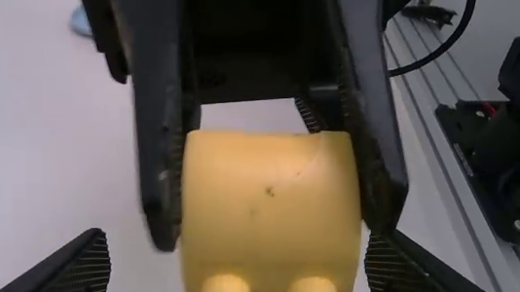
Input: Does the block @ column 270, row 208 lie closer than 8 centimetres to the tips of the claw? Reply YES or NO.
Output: YES
